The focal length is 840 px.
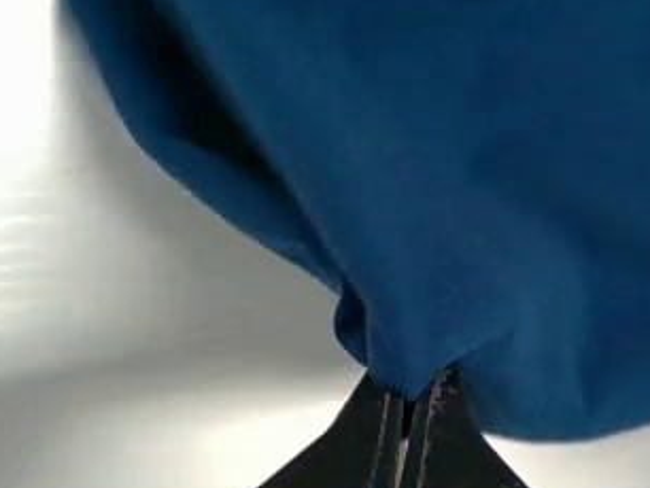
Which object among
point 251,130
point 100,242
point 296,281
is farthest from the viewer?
point 296,281

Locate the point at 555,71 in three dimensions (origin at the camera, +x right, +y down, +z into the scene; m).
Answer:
(0.068, -0.051, 0.243)

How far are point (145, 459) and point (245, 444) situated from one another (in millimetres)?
32

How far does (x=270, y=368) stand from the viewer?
26.4cm

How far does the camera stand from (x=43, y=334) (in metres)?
0.224

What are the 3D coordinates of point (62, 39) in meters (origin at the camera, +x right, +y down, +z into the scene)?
(-0.061, -0.048, 0.211)

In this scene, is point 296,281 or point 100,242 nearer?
point 100,242

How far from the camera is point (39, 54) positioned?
0.687 ft

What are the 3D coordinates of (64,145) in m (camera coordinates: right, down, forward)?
(-0.063, -0.024, 0.216)

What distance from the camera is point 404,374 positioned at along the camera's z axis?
0.438 feet

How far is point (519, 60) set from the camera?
0.242 meters

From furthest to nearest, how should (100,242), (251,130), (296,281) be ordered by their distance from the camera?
(296,281)
(100,242)
(251,130)

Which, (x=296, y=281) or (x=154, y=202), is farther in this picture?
(x=296, y=281)

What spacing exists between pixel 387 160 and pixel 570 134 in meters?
0.061

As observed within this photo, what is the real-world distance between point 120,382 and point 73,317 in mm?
24

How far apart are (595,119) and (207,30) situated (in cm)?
11.0

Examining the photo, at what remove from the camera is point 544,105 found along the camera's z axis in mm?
236

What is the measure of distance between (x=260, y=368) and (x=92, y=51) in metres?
0.104

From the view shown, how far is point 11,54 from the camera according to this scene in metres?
0.206

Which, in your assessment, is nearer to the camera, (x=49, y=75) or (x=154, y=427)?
(x=49, y=75)

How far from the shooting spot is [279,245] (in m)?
0.219

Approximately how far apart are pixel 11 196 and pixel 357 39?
9.5 centimetres

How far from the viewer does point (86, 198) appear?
22.2 centimetres
